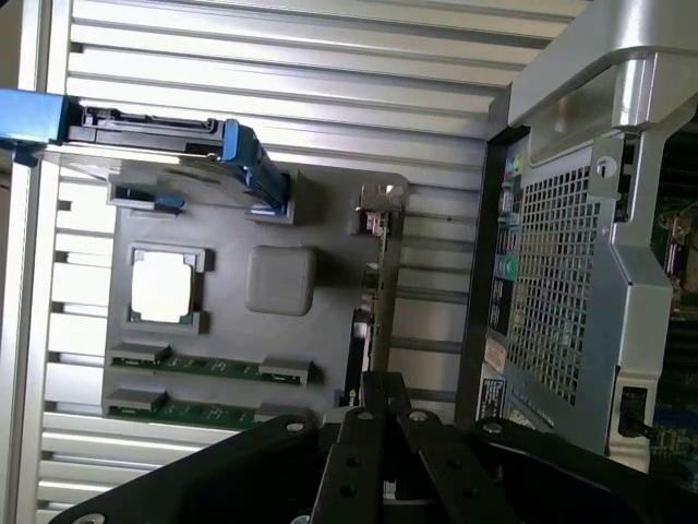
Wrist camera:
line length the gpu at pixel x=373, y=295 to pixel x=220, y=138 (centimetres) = 12.4
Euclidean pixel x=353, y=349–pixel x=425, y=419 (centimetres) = 14.7
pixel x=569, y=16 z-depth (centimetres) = 32.3
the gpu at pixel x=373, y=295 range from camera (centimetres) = 25.3
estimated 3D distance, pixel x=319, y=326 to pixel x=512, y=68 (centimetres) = 24.6
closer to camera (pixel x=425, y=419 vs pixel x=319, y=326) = pixel x=425, y=419
